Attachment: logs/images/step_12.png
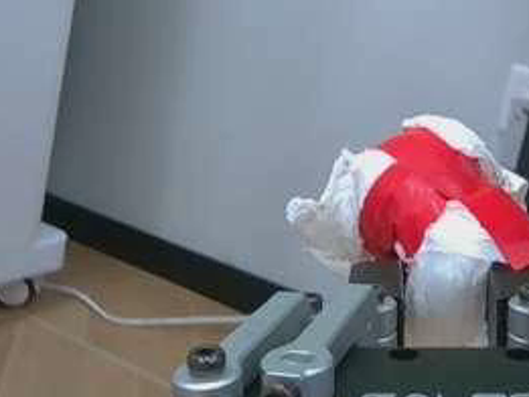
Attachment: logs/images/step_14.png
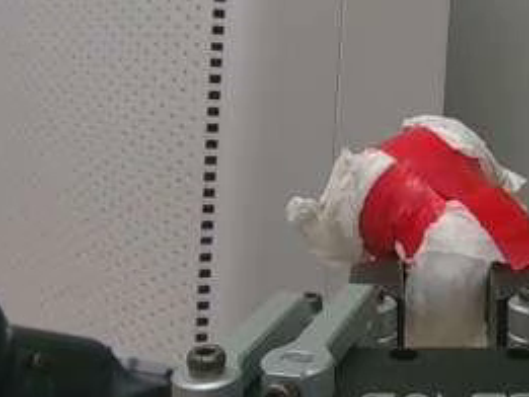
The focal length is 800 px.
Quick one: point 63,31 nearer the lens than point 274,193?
no

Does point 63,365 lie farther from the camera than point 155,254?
no

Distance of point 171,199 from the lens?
As far as I can tell, point 171,199 is 0.749 m from the camera.

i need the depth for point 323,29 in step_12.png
Along the camera's viewing axis, point 323,29 in step_12.png is 1.085 m out.

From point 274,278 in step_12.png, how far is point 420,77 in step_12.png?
Point 420,77 in step_12.png lies at a distance from point 274,278 in step_12.png of about 0.366 m.

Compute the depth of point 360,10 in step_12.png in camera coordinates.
Along the camera's viewing axis, point 360,10 in step_12.png is 1.048 m out.

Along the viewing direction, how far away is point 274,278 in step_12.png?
Seen from the camera, point 274,278 in step_12.png lies at a depth of 1.178 m.

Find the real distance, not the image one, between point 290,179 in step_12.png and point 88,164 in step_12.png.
Taking depth into account, point 290,179 in step_12.png and point 88,164 in step_12.png are 0.400 m apart.

